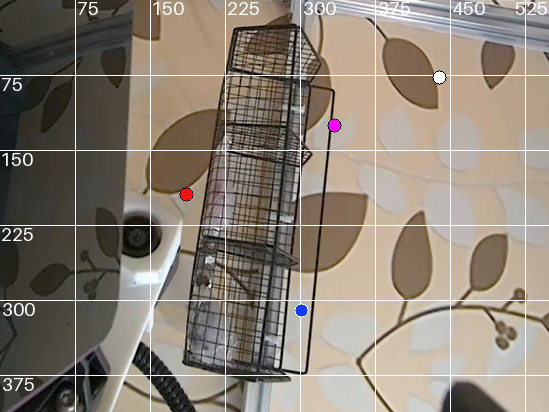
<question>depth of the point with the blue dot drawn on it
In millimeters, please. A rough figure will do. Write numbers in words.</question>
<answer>Seven hundred seven millimetres.</answer>
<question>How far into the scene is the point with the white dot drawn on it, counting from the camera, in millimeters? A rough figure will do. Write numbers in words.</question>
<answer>Seven hundred ninety-nine millimetres.</answer>
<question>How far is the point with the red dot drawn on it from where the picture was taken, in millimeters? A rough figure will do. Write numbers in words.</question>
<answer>Seven hundred sixteen millimetres.</answer>
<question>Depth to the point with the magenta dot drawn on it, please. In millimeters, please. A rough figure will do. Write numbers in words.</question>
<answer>Seven hundred fifty-eight millimetres.</answer>
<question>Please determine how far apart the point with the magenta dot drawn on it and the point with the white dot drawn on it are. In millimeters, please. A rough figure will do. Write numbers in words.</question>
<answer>One hundred eighty millimetres.</answer>
